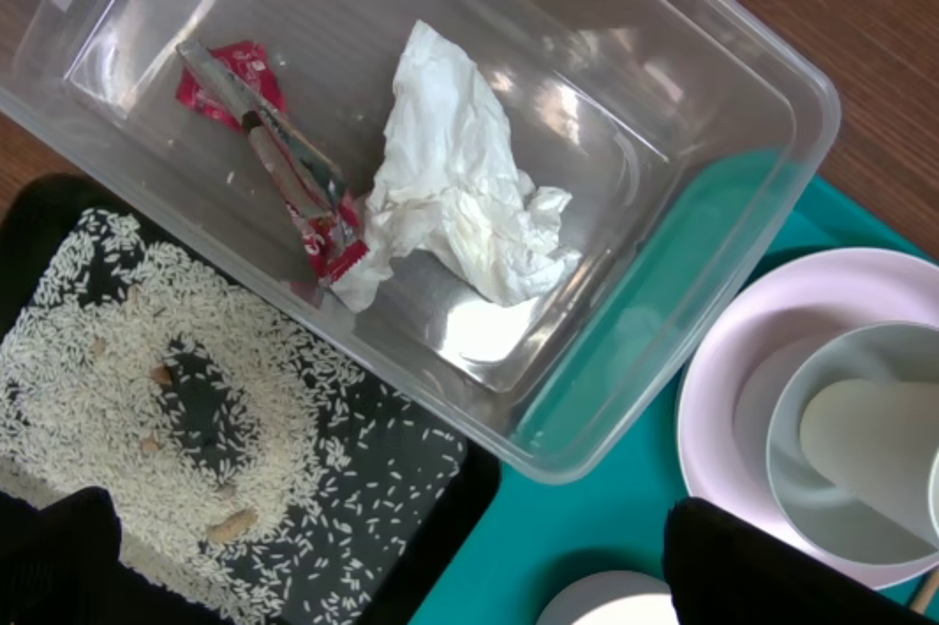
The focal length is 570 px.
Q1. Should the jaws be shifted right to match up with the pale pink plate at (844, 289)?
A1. Yes.

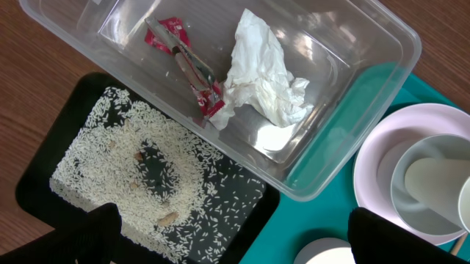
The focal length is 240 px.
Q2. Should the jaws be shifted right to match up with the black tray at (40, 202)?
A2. No.

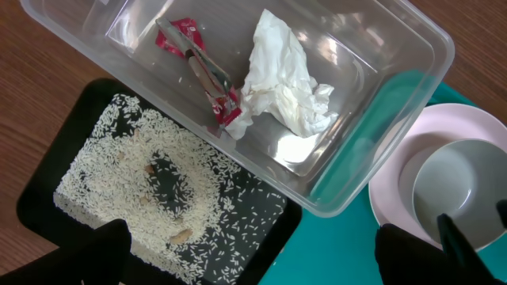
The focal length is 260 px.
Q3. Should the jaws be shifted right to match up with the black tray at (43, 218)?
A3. No.

